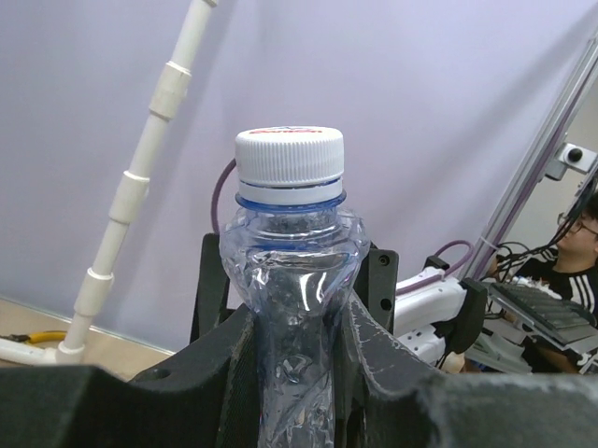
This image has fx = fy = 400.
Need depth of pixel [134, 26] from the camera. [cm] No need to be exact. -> 66 cm from the camera.
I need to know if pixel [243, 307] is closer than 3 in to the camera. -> no
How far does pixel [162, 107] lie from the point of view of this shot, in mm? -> Estimated at 515 mm.
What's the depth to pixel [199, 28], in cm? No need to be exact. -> About 50 cm from the camera.
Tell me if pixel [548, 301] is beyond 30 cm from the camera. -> yes
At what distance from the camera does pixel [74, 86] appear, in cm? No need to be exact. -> Roughly 68 cm.
